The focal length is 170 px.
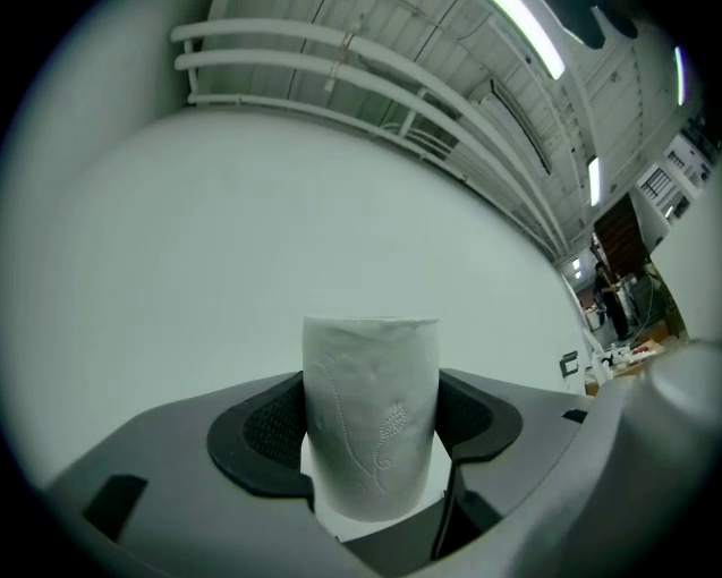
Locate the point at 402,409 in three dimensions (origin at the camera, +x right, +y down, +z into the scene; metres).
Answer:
(0.023, 0.066, 0.081)

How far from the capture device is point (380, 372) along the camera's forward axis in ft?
0.263

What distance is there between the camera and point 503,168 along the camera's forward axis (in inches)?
35.71

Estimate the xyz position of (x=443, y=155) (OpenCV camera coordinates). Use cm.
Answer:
(57.7, -93.8, 95.7)

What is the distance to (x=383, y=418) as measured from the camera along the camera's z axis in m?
0.079

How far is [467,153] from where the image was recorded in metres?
0.903

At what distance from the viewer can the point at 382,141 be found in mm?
861

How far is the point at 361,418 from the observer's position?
7.9 centimetres

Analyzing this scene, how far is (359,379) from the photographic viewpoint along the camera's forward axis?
0.264 feet

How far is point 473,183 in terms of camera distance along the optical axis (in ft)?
3.342

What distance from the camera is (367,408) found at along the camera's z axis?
0.079 metres

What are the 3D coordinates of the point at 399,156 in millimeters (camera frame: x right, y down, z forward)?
(229, -794, 869)
